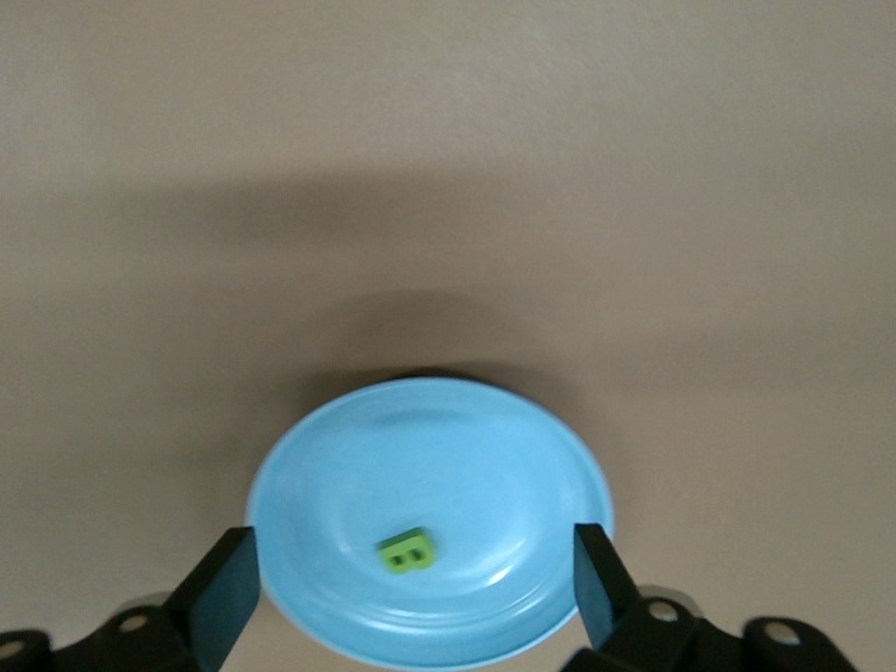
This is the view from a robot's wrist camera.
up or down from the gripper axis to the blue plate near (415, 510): Down.
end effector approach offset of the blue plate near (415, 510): 0.14 meters.
